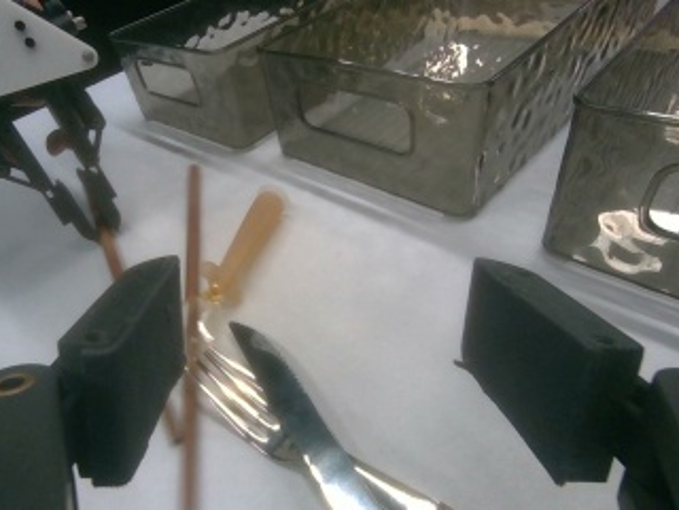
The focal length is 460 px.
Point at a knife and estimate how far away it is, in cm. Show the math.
Pixel: (327, 460)
Endpoints: (284, 427), (315, 409)
Span in the image = √((315 − 284)² + (427 − 409)²) = 36 px
True span ≈ 1.4 cm
Distance = focal length × true span ÷ span in the image = 460 × 1.4 ÷ 36 = 17.9 cm
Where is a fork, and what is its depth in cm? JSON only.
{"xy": [223, 377], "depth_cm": 20.5}
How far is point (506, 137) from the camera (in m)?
0.235
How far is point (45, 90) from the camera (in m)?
0.249
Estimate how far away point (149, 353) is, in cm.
7.7
